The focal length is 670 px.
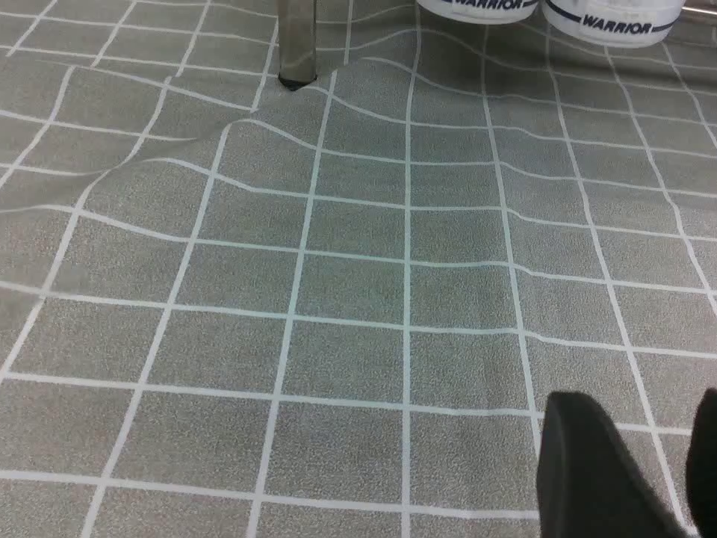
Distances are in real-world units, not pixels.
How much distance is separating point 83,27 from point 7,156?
142 mm

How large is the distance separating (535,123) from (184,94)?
0.203 metres

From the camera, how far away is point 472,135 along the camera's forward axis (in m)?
0.380

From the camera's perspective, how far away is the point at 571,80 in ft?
1.445

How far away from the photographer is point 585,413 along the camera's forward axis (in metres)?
0.103

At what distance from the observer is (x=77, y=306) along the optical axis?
0.266 m

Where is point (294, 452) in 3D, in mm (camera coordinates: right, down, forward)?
(-21, 62, 228)

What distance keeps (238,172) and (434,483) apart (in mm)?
182

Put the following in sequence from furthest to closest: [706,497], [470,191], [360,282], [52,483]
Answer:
[470,191] → [360,282] → [52,483] → [706,497]

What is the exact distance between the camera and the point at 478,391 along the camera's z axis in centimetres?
25.2

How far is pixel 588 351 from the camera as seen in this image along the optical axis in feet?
0.891

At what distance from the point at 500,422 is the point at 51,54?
0.337 metres

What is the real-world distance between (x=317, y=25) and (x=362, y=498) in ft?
1.145

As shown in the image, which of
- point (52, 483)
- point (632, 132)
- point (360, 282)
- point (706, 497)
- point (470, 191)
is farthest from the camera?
point (632, 132)

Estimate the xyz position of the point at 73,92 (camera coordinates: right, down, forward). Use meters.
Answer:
(-0.155, -0.096, 0.376)

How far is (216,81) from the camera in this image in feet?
1.319

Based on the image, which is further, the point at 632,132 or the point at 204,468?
the point at 632,132

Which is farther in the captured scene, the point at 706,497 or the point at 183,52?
the point at 183,52

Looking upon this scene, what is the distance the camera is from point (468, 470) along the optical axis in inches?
8.99

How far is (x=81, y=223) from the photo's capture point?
29.7 centimetres

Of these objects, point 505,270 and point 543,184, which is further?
point 543,184

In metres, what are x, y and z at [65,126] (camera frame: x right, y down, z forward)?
(-0.150, -0.073, 0.354)

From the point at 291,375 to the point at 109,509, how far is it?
74 mm
